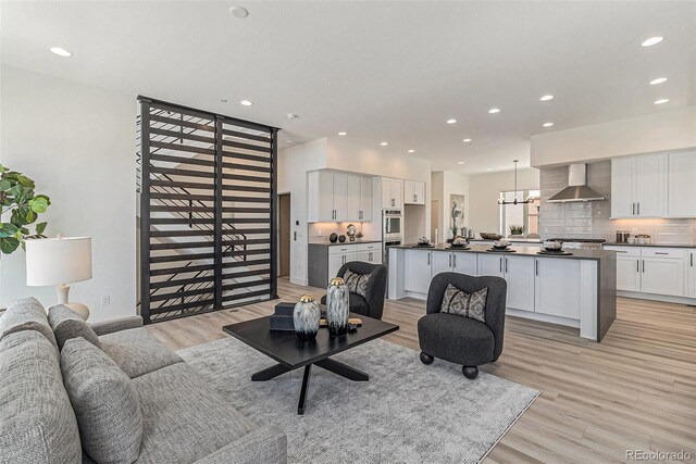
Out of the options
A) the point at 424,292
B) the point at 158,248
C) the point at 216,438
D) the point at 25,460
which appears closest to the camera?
the point at 25,460

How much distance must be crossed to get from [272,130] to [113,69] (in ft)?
8.13

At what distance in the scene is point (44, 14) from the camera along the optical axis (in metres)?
2.62

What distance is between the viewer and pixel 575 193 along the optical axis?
6.14 m

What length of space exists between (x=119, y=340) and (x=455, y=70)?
3.93 metres

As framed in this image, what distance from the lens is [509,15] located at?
262cm

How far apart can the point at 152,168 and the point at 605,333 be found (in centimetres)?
590

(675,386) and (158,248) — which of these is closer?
(675,386)

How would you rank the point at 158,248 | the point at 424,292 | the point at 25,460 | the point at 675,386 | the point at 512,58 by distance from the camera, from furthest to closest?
the point at 424,292
the point at 158,248
the point at 512,58
the point at 675,386
the point at 25,460

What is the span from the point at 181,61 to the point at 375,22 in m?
2.03

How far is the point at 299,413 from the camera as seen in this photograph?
226cm

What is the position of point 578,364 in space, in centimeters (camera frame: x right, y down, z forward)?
(209, 121, 304)

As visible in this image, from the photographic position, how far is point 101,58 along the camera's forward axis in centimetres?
331

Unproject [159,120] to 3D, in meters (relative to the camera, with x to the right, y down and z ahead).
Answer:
(-2.52, -1.50, 4.46)

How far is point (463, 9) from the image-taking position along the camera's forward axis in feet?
8.32

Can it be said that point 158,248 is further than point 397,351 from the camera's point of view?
Yes

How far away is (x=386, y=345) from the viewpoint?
351cm

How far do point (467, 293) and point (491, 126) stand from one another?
3635 mm

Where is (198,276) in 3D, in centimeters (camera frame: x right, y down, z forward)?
(-220, 65, 490)

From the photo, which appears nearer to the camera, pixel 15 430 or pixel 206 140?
pixel 15 430

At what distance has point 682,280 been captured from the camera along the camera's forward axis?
503 centimetres

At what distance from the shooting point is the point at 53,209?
3.74m

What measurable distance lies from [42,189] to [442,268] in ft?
16.7
